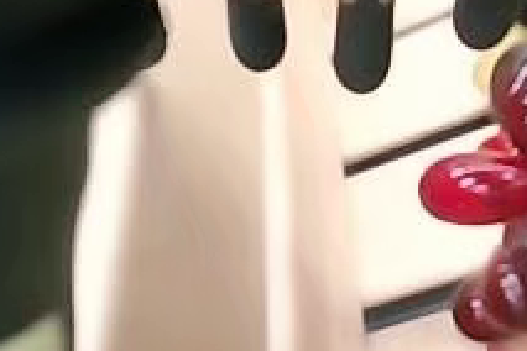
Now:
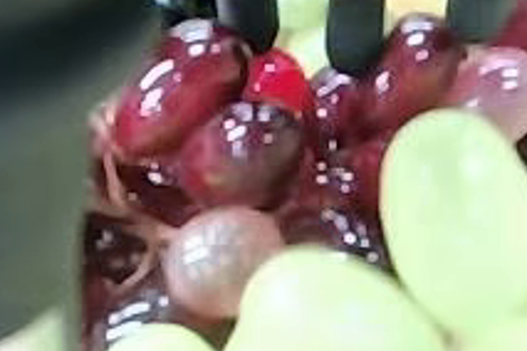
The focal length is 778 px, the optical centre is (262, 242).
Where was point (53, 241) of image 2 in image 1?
on the gripper
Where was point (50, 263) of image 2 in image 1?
on the gripper
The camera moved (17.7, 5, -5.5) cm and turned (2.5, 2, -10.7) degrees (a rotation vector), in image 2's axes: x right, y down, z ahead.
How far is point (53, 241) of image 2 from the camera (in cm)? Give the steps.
Same point in image 1: it moves with the camera, so can't triangulate
Depth by eye ≈ 6.3 cm
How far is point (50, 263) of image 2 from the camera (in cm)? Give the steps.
Same point in image 1: it moves with the camera, so can't triangulate
Depth by eye ≈ 6.4 cm
